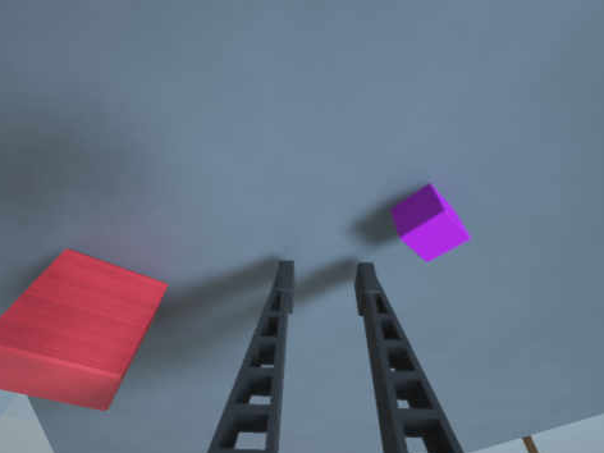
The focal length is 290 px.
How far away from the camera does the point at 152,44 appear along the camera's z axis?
9.1 cm

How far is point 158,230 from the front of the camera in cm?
14.3

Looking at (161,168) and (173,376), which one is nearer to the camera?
(161,168)

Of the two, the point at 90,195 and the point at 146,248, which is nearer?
the point at 90,195

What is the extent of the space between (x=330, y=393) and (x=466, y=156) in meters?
0.236

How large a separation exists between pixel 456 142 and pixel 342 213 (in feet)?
0.171

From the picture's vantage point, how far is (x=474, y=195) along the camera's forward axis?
12.1 centimetres

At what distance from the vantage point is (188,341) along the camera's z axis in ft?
0.695

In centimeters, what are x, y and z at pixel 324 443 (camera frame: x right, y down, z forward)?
(2.8, 27.1, 36.1)

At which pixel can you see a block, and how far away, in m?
(429, 224), 0.107 m

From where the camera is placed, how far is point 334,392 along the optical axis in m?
0.259

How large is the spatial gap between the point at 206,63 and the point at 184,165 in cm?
4.1

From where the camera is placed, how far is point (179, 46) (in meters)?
0.091

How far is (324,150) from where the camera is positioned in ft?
0.365

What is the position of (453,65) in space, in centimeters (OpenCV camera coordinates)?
(4.8, -5.1, 9.1)

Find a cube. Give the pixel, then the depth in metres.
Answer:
[72, 332], 0.130 metres

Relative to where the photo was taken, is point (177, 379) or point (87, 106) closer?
point (87, 106)

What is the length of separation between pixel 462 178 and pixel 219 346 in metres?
0.193

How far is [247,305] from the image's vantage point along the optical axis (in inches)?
7.07
